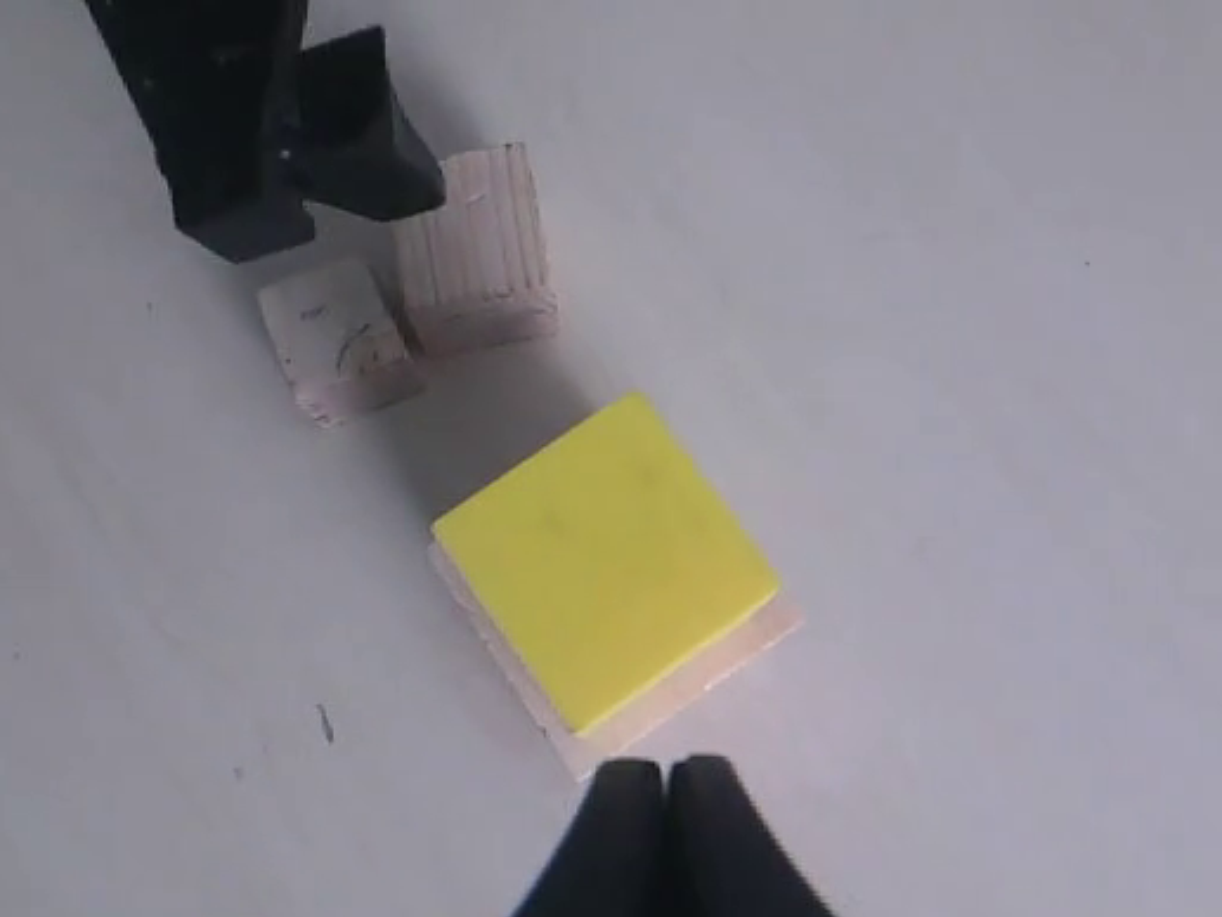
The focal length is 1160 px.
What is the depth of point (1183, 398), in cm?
43.3
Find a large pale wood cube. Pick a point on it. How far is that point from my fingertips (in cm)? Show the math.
Where the fingertips would meet: pixel (665, 846), depth ≈ 12.0 cm
Large pale wood cube: pixel (473, 265), depth ≈ 38.3 cm
Forward = object depth − fingertip depth = 38.3 − 12.0 = 26.3 cm
Right of the fingertips ≈ -6.0 cm
Down from the fingertips ≈ -11.7 cm
Straight-line distance = √(forward² + right² + down²) = √(26.3² + (-6.0)² + (-11.7)²) = 29.4 cm
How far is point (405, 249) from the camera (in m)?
0.383
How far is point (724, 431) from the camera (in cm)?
42.6
